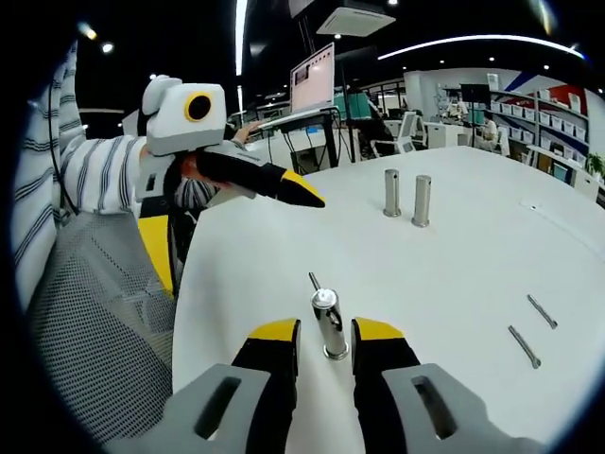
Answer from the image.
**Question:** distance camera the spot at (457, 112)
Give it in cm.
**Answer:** 292

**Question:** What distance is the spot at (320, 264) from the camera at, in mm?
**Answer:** 211

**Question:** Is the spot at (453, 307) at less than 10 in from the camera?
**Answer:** Yes

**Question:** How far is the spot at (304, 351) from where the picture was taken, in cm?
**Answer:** 13

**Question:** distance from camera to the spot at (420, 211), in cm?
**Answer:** 23

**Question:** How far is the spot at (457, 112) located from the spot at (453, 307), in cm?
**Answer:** 483

